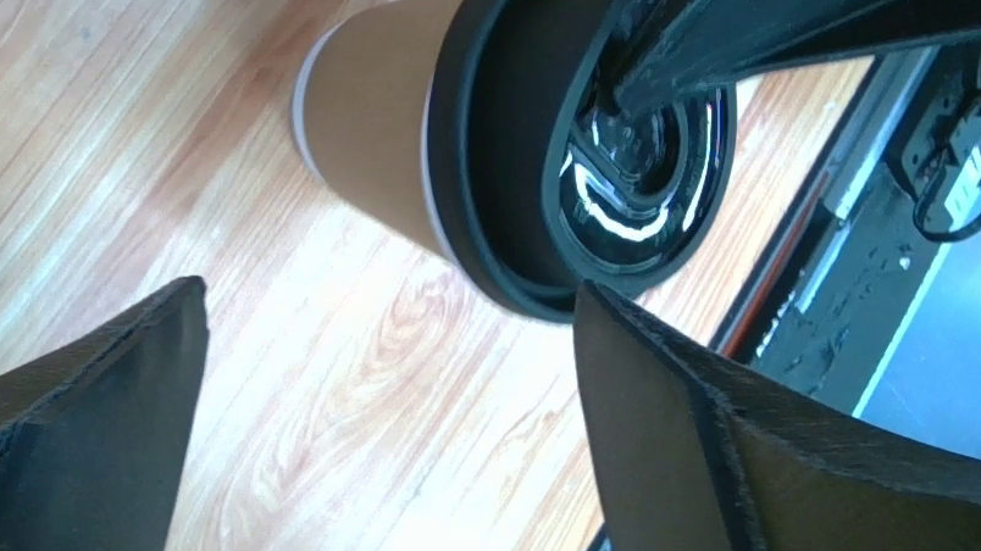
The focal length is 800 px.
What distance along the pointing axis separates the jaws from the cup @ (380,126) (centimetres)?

Approximately 5.2 cm

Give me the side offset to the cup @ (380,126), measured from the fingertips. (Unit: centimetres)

Left: 0.3 cm

